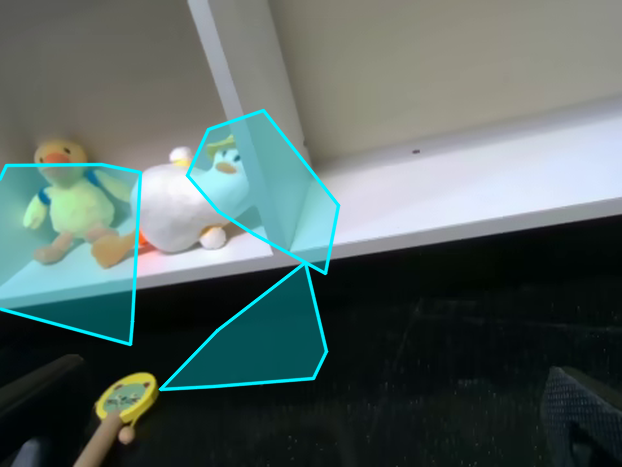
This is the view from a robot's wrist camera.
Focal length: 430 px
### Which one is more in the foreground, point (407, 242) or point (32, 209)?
Point (407, 242).

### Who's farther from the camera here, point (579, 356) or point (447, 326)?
Point (447, 326).

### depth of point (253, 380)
Approx. 0.335 m.

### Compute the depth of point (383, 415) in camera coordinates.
Approx. 0.278 m.

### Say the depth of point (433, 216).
Approx. 0.311 m.

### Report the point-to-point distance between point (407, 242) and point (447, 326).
Approx. 0.082 m.

